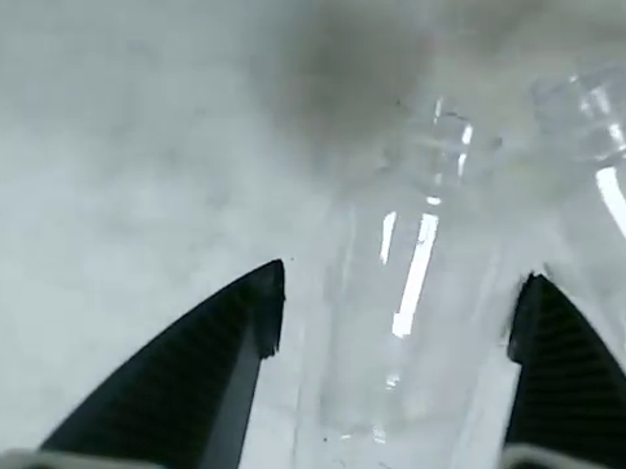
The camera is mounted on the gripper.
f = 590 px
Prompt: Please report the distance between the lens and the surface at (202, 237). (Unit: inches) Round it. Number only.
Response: 6

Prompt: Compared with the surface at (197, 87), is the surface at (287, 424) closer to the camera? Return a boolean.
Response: False

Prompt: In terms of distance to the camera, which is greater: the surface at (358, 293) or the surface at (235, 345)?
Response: surface at (358, 293)

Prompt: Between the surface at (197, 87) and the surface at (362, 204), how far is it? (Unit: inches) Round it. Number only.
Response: 2

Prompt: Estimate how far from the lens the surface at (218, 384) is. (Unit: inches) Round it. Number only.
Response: 4

